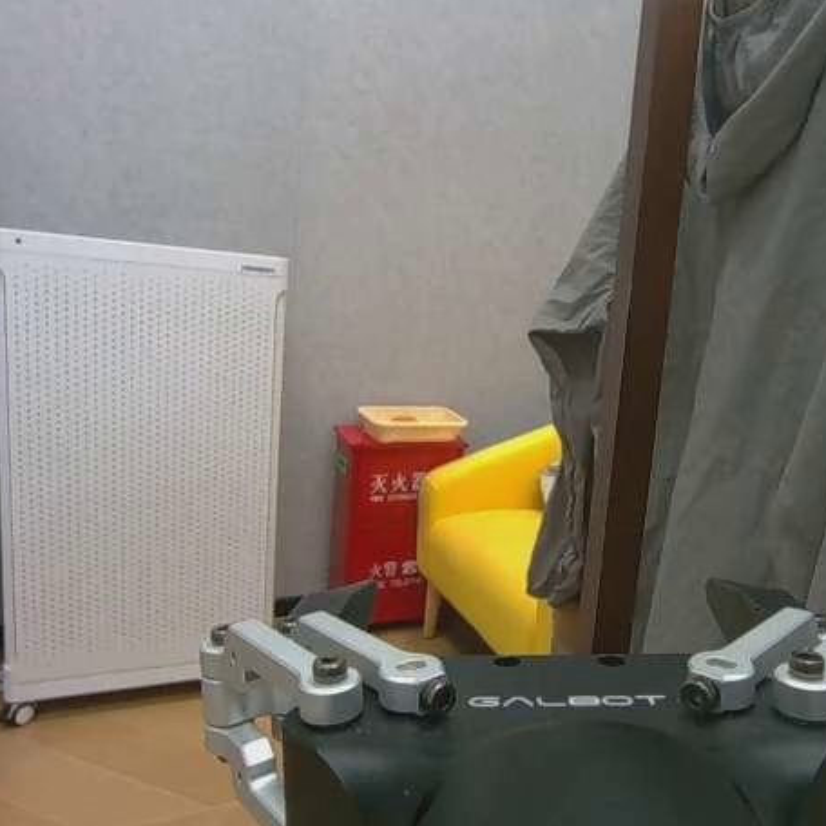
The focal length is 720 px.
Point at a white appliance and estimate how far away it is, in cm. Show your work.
Position in the image: (133, 457)
Opposite edges: (138, 244), (153, 684)
Size in the image = sqrt((153 - 138)^2 + (684 - 244)^2) = 440 px
True size: about 103.4 cm
Distance = focal length * true size / size in the image = 720 * 103.4 / 440 = 169.2 cm
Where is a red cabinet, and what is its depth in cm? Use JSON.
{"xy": [386, 518], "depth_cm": 208.0}
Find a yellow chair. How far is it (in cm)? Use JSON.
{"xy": [488, 557], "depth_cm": 177.4}
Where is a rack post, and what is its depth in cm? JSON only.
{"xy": [640, 312], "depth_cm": 70.9}
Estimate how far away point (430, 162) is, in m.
2.10
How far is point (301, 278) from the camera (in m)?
2.02
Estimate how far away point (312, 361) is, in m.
2.08
